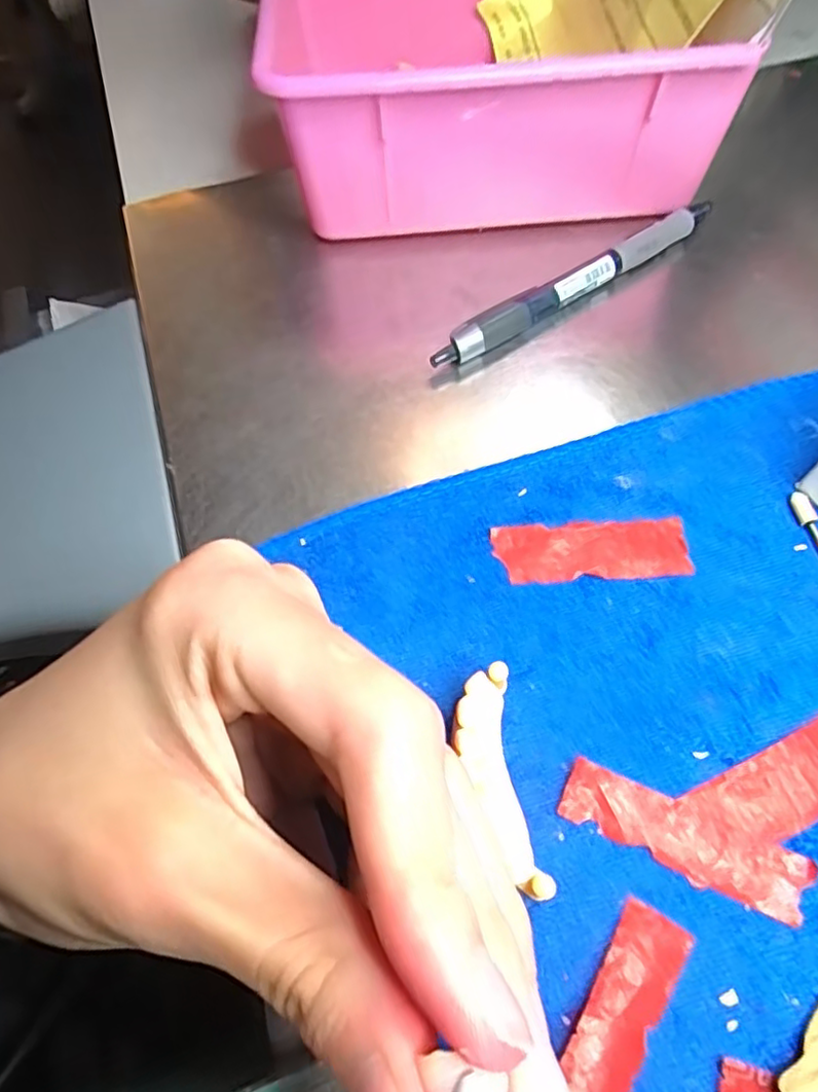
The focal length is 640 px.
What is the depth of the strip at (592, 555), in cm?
19.6
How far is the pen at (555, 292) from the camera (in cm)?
24.7
